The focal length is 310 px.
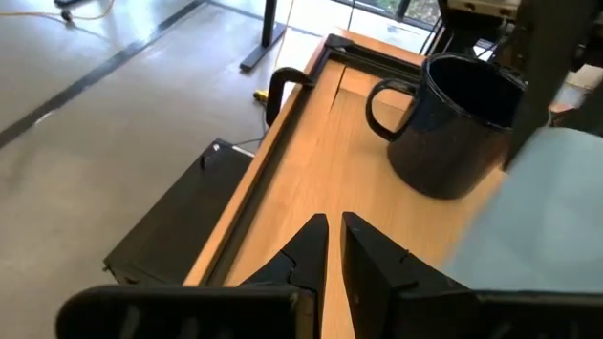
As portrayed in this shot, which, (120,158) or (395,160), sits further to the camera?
(120,158)

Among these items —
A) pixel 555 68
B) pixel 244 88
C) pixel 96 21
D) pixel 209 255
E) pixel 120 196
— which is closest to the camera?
pixel 555 68

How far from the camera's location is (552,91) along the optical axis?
14.3 cm

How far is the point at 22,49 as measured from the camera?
5.820 feet

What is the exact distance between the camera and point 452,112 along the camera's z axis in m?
0.213

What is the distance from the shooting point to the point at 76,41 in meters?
1.924

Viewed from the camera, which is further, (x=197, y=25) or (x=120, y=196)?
(x=197, y=25)

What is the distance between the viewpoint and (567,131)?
114 millimetres

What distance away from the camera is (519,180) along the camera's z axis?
0.408 feet

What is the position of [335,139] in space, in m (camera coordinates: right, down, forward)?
(0.033, -0.028, 0.296)

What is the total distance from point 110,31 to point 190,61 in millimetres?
590

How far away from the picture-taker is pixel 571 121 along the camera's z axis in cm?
13.8

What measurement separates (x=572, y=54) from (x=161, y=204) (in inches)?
31.05

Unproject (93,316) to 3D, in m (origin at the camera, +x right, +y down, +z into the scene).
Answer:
(-0.024, 0.017, 0.035)

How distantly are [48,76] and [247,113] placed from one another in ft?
3.535

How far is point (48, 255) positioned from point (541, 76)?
1404 mm

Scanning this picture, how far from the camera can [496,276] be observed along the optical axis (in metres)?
0.126

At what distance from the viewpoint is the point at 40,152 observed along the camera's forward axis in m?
1.347

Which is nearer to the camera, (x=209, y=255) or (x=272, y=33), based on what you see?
(x=209, y=255)

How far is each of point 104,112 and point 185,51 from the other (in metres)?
0.751

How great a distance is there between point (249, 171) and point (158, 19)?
2.392 meters

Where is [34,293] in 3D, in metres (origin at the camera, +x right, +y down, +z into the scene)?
(-0.853, 0.398, 0.988)

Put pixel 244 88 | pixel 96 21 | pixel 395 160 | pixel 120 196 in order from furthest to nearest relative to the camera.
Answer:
pixel 96 21 > pixel 244 88 > pixel 120 196 > pixel 395 160
